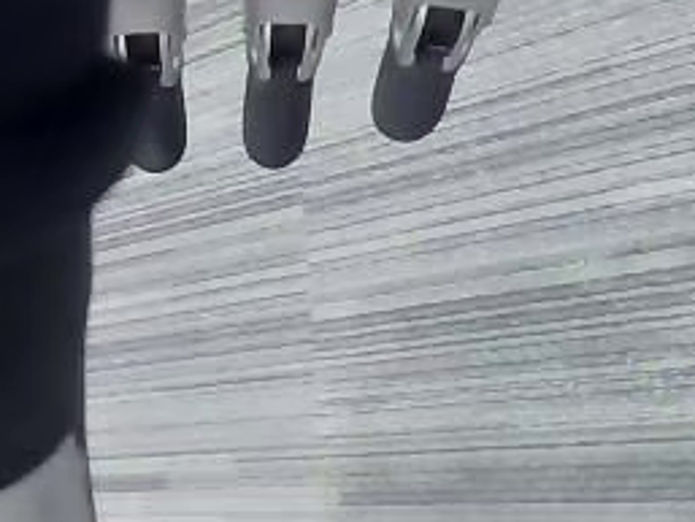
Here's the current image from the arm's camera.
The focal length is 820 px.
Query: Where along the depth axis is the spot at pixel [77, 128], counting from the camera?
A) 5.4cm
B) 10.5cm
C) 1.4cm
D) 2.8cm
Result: A
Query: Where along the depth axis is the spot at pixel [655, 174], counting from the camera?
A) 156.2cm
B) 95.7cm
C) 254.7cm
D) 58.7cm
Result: D
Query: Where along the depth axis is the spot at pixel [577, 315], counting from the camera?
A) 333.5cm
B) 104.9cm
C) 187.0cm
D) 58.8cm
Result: D
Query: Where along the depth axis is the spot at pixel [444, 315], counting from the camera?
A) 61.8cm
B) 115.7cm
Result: A
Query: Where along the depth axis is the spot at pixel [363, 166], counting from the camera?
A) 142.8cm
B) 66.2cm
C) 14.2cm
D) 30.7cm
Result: B
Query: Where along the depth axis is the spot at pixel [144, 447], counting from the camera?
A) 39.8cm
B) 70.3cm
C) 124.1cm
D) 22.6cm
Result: B
